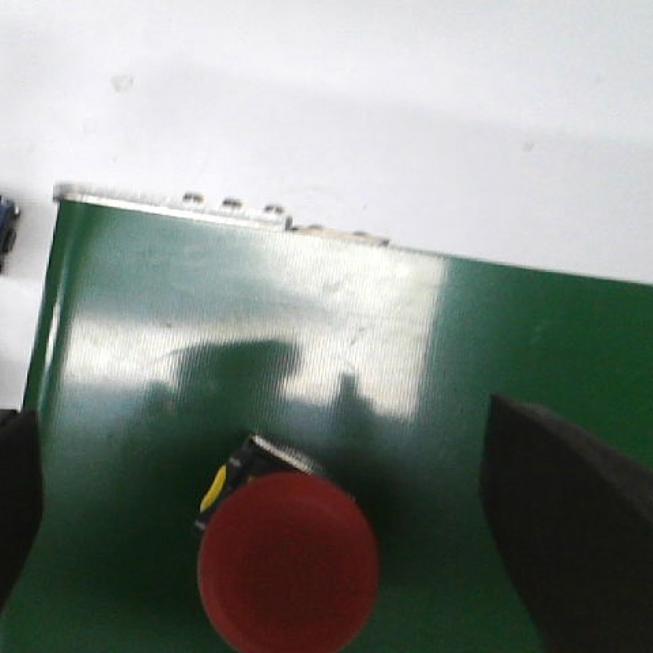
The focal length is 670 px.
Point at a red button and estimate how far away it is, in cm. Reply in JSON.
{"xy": [289, 561], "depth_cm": 14.4}
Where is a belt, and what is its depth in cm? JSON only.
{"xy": [370, 354], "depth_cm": 21.9}
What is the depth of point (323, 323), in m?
0.219
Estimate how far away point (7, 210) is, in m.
0.270
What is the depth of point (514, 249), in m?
0.292
